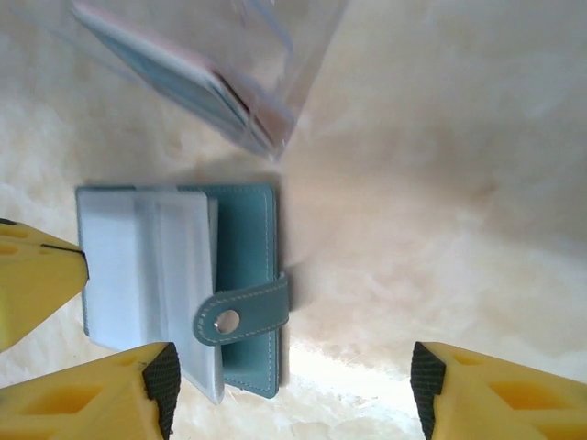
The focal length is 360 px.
(1) please estimate depth for pixel (437, 185)
[millimetres] A rough figure will do.
Solution: 136 mm
(2) Who's closer to the camera, pixel (451, 273) or pixel (324, 172)?
Solution: Pixel (451, 273)
(3) What's the distance from my viewpoint to pixel (390, 181) in millimetres? A rough figure will do.
Solution: 145 mm
(4) Distance of pixel (82, 391) from the lens in millimetres? A rough figure will do.
Solution: 70 mm
(5) Can you tell how far pixel (54, 209) is from the camera in millimetres? A rough figure will do.
Solution: 265 mm
(6) I'm checking: pixel (114, 178) further than 100 mm from the camera? Yes or no?
Solution: Yes
